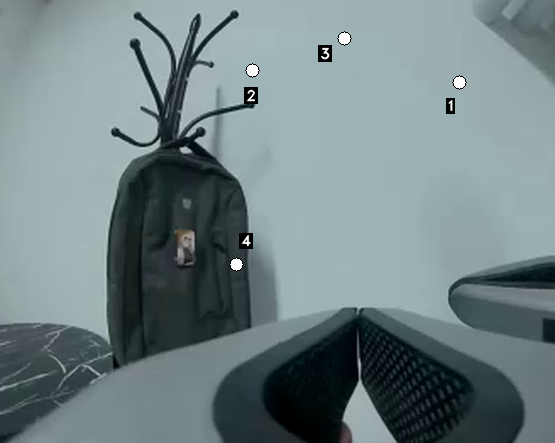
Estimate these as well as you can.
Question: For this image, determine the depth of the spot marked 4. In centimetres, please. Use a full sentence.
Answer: Relative to the camera, the spot marked 4 sits at a depth of 62.2 cm.

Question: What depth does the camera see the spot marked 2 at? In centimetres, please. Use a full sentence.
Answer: The camera is separated from the spot marked 2 by 86.5 cm.

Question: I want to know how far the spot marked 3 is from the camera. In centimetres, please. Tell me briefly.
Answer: The camera depth at the spot marked 3 is 79.1 cm.

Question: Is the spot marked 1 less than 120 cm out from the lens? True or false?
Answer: True.

